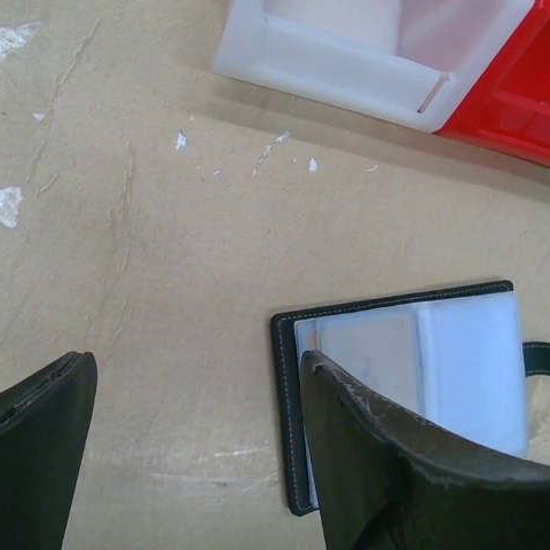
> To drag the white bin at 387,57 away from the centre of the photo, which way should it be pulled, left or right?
right
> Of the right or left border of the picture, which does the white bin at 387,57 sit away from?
left
